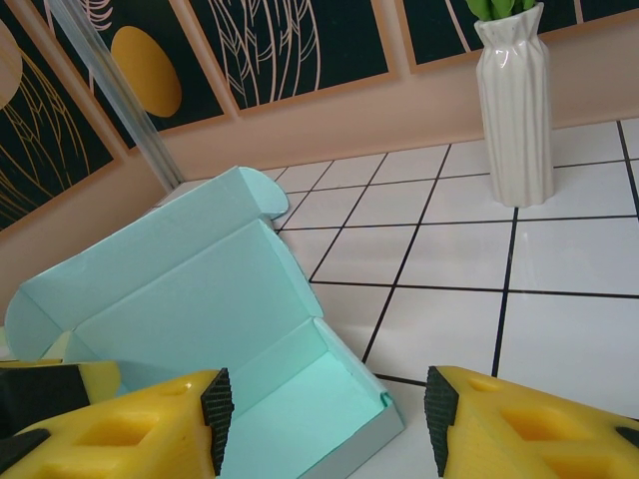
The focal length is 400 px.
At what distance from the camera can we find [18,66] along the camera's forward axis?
0.70m

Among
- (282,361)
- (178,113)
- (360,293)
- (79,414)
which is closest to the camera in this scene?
(79,414)

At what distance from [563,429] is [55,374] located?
0.754 feet

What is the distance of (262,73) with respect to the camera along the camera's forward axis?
68.7cm

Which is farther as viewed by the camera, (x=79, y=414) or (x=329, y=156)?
(x=329, y=156)

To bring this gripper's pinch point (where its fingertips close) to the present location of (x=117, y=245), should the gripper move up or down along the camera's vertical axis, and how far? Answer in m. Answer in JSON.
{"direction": "up", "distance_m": 0.033}

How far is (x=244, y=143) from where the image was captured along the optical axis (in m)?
0.80

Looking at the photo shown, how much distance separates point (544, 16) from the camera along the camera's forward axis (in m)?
0.47

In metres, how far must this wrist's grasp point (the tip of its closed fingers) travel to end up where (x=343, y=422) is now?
0.21

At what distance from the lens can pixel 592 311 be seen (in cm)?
28.7

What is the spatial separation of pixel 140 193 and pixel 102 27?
0.34 meters

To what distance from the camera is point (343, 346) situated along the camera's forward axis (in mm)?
295

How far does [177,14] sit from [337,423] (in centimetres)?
71.5

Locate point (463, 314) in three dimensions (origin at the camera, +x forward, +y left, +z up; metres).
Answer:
(0.327, -0.120, -0.059)

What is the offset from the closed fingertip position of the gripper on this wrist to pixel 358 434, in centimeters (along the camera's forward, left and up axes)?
(15.2, -2.3, -8.5)

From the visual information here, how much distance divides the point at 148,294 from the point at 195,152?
696 mm

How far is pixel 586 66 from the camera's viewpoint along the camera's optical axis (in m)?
0.48

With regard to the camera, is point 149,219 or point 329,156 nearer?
point 149,219

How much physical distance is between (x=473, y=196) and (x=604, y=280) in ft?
0.59

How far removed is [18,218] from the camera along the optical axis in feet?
2.27

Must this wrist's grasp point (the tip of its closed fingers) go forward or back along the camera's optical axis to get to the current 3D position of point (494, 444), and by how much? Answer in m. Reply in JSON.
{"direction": "back", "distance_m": 0.034}

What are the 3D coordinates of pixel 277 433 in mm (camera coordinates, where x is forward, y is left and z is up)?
(292, 31, -141)

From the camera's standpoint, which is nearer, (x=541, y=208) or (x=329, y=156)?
(x=541, y=208)

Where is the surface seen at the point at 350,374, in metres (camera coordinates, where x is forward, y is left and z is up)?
(0.316, -0.025, -0.105)

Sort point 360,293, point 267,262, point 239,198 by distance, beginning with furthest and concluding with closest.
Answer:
point 360,293 → point 267,262 → point 239,198

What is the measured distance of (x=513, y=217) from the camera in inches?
15.83

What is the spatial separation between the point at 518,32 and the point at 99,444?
0.38 meters
